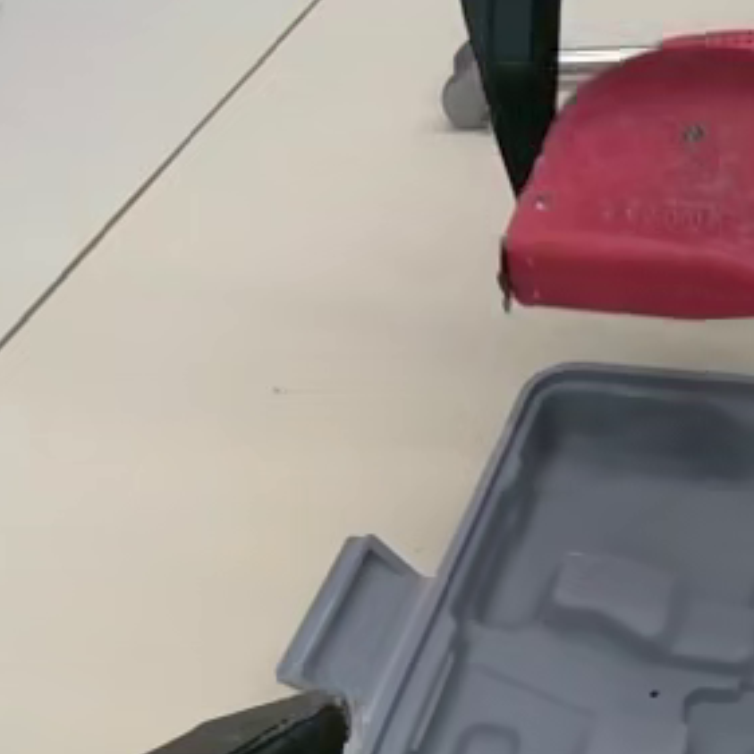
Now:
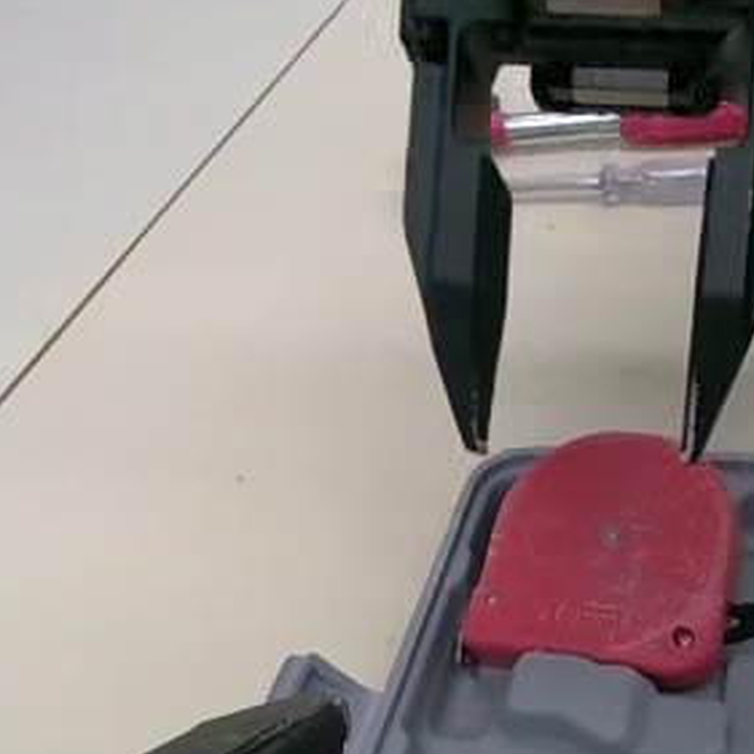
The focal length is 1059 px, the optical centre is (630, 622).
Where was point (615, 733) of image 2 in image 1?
[653, 631]
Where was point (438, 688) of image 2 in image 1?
[485, 580]
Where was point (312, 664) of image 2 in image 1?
[370, 545]
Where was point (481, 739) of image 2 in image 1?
[524, 630]
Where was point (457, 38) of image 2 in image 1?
out of view
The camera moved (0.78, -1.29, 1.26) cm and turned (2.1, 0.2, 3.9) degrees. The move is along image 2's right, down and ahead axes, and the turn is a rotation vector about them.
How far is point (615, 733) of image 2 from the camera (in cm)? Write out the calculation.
Match in image 1: (653, 631)
Lens distortion: small
Without the rotation = (653, 631) rotated by (-2.1, -0.2, -3.9) degrees = (651, 668)
Shift in y = 668 - 733 = -65 px
Pixels from centre = 668 - 622 = 46 px
Depth = (focal length * move down - pixels from centre * move ahead) / shift = (1059 * (-1.29) - 46 * 1.26) / (-65) = (-1366.11 - 57.96) / (-65) = -1424.07 / (-65) = 21.9 cm
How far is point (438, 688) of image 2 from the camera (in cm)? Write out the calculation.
Match in image 1: (485, 580)
Lens distortion: small
Without the rotation = (485, 580) rotated by (-2.1, -0.2, -3.9) degrees = (480, 629)
Shift in y = 629 - 688 = -59 px
Pixels from centre = 629 - 622 = 7 px
Depth = (focal length * move down - pixels from centre * move ahead) / shift = (1059 * (-1.29) - 7 * 1.26) / (-59) = (-1366.11 - 8.82) / (-59) = -1374.93 / (-59) = 23.3 cm
